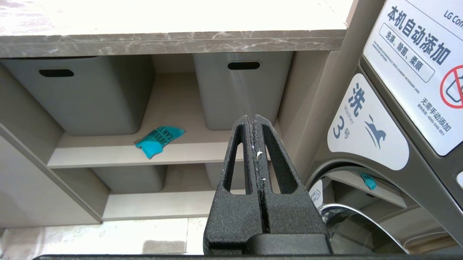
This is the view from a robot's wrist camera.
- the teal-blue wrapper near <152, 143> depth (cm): 71.2
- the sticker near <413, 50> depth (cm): 23.7
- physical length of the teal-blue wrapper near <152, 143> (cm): 12.5
